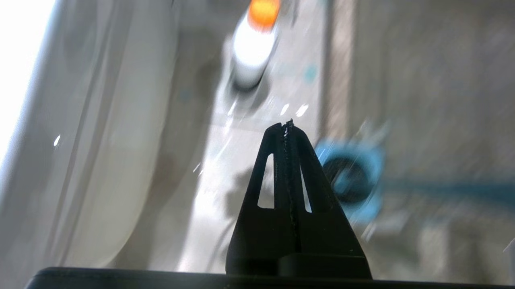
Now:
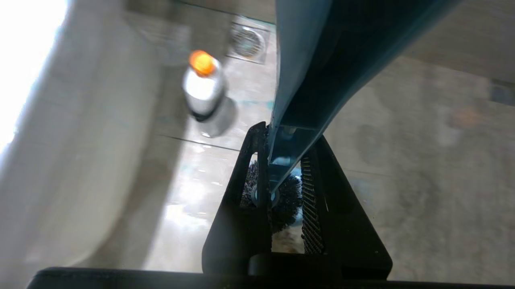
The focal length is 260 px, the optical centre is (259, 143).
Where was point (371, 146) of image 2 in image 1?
[427, 120]
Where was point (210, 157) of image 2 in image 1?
[242, 142]
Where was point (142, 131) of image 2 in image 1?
[159, 113]
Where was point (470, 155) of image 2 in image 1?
out of view
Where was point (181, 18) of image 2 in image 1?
out of view
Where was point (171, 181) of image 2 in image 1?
[199, 171]
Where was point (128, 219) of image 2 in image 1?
[152, 219]
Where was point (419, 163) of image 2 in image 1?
[479, 137]
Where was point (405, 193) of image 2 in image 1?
[466, 171]
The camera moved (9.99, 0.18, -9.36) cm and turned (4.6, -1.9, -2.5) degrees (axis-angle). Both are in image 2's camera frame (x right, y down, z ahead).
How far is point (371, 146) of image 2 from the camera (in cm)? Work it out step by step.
Match in image 1: (427, 120)
Lens distortion: small
Corrected for the turn = (427, 120) rotated by (-4.6, 1.9, 2.5) degrees = (439, 148)
Disparity in x = 439 - 371 = 68 px
Pixels from centre = 439 - 259 = 180 px
Depth = (focal length × move right - pixels from centre × move ahead) / disparity = (260 × 9.99 - 180 × (-9.36)) / 68 = (2597.4 - (-1684.8)) / 68 = 4282.2 / 68 = 63.0 cm
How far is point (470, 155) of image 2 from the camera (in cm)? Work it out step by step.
Match in image 1: out of view, so can't triangulate
Depth by eye ≈ 64.8 cm
